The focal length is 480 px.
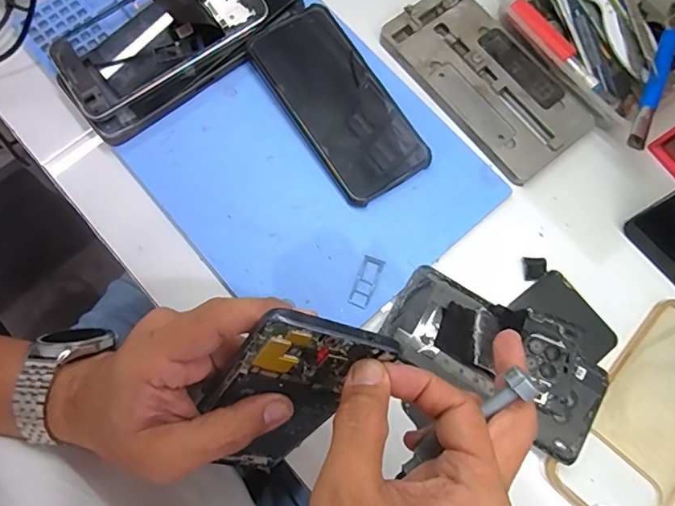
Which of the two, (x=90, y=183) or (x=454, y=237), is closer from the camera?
(x=454, y=237)

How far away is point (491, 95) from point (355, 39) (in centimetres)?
12.4

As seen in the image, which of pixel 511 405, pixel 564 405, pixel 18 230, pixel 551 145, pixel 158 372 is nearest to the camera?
pixel 158 372

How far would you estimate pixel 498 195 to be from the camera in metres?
0.389

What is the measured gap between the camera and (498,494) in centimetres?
19.7

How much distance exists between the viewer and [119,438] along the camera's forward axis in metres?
0.233

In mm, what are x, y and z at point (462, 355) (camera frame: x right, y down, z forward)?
(89, 73, 346)

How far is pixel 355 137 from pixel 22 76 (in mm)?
288

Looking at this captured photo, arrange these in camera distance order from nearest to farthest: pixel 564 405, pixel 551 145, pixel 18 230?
pixel 564 405
pixel 551 145
pixel 18 230

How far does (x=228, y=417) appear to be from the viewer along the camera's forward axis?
0.789 ft

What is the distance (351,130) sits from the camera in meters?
0.379

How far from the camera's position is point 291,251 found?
363 mm

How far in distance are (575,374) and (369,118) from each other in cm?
24.5

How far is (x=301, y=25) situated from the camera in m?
0.391

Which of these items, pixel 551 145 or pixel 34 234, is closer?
pixel 551 145

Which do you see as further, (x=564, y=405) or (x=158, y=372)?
(x=564, y=405)

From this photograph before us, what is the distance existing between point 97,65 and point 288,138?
0.562 feet

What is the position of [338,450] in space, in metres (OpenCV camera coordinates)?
(0.000, 0.083, 0.200)

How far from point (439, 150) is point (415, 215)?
0.059 m

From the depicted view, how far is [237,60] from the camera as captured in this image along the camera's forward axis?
0.392 m

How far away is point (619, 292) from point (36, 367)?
16.17 inches

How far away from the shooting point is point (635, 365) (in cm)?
36.8

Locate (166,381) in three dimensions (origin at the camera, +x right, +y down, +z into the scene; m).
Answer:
(-0.081, 0.061, 0.225)
